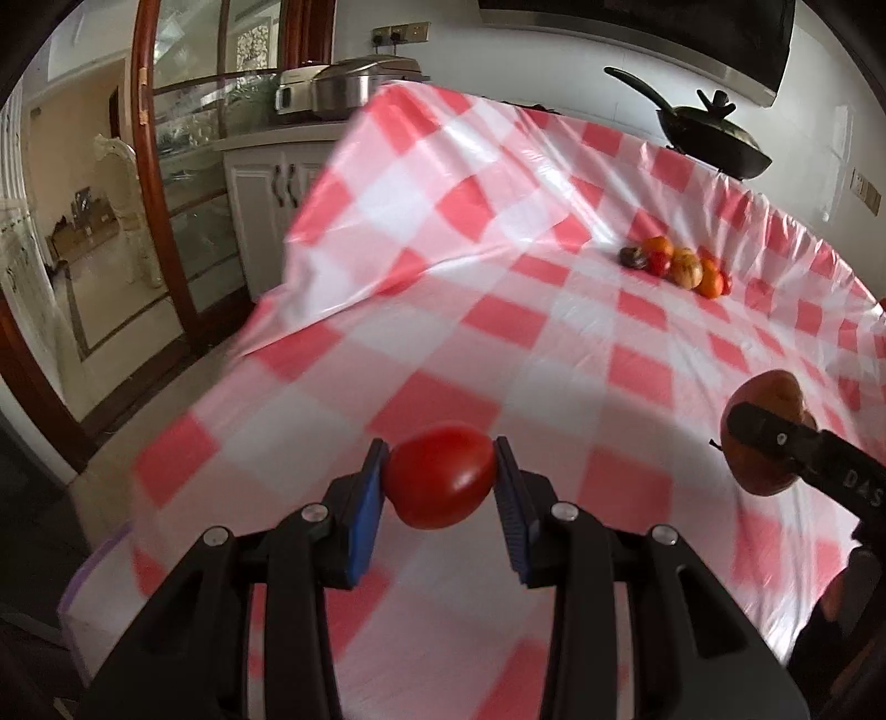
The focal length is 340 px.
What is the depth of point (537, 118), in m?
0.404
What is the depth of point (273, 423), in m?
0.169
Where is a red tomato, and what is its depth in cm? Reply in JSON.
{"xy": [438, 476], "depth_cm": 9.8}
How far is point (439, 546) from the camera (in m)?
0.132
